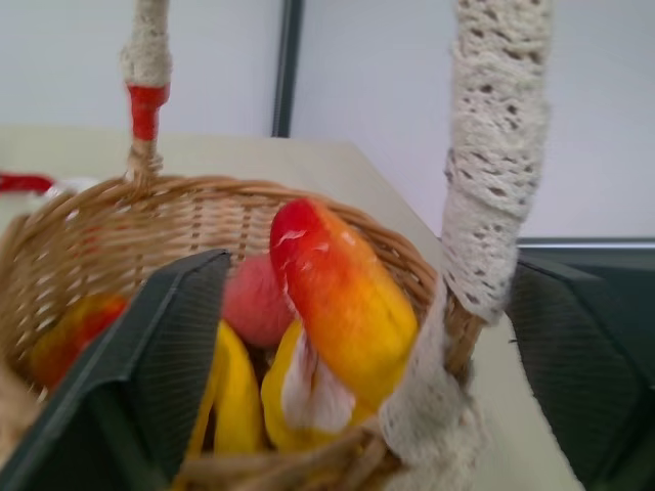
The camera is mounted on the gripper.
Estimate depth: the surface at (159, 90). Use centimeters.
20.0 cm, roughly.

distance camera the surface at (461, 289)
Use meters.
Close to 0.080 m.

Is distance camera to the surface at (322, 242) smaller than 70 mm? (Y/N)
N

